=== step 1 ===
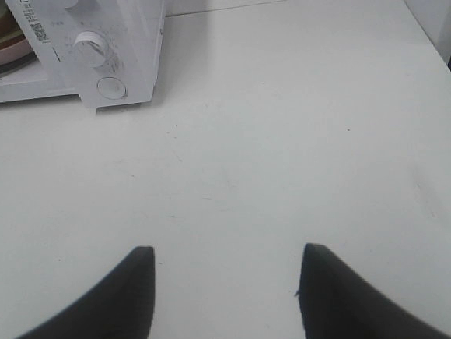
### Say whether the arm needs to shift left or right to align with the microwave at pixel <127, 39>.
Left

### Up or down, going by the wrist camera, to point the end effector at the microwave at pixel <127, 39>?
Up

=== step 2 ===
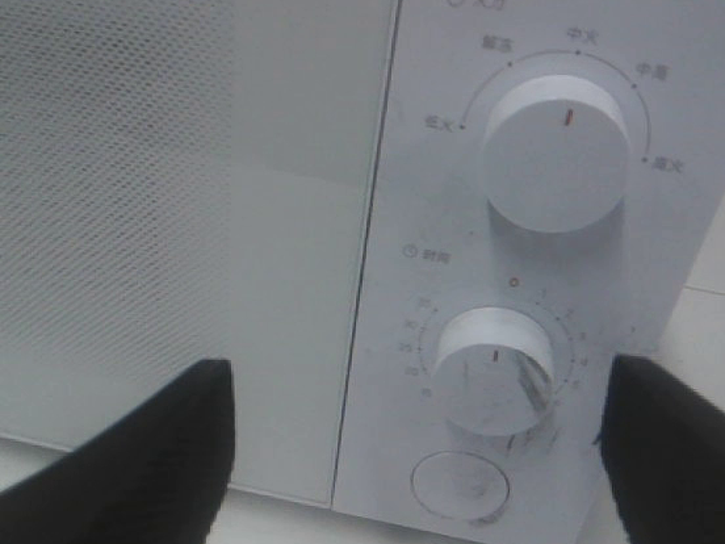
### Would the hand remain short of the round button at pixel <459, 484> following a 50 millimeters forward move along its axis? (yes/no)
Yes

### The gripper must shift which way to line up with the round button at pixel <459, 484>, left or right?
Right

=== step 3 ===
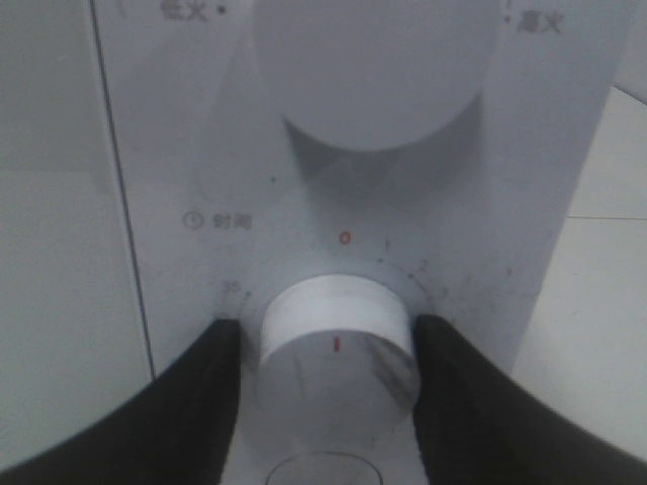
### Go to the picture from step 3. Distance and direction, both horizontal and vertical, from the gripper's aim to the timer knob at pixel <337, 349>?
Right: 2 millimeters, then up: 10 millimeters

